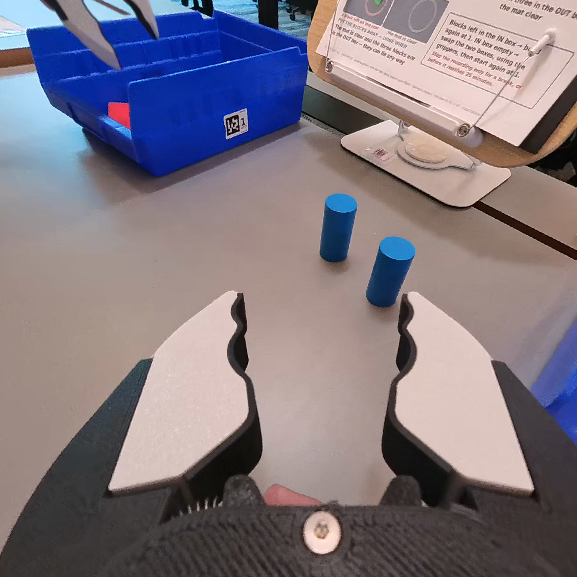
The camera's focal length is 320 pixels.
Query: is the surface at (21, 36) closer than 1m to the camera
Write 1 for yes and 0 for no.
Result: 1
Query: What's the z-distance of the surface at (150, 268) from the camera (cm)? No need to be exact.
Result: 32cm.
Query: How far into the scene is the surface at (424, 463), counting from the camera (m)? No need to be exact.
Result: 0.06m.
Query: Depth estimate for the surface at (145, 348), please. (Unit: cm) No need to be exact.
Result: 26cm.
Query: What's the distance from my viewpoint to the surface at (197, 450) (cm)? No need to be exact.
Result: 7cm.
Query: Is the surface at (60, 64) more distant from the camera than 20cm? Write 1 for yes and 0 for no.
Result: 1
